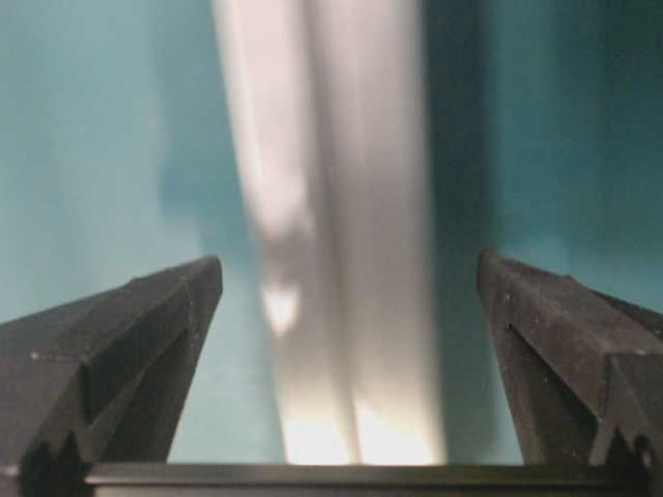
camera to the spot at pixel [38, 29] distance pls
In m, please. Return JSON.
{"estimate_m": 0.163}
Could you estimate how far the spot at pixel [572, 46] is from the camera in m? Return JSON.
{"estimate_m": 0.161}
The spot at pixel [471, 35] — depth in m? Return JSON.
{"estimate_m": 0.161}
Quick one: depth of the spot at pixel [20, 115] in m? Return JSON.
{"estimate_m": 0.171}
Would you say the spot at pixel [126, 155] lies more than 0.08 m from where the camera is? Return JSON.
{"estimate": true}
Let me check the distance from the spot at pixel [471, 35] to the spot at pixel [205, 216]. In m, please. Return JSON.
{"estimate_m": 0.081}
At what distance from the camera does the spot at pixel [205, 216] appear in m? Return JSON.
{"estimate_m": 0.178}
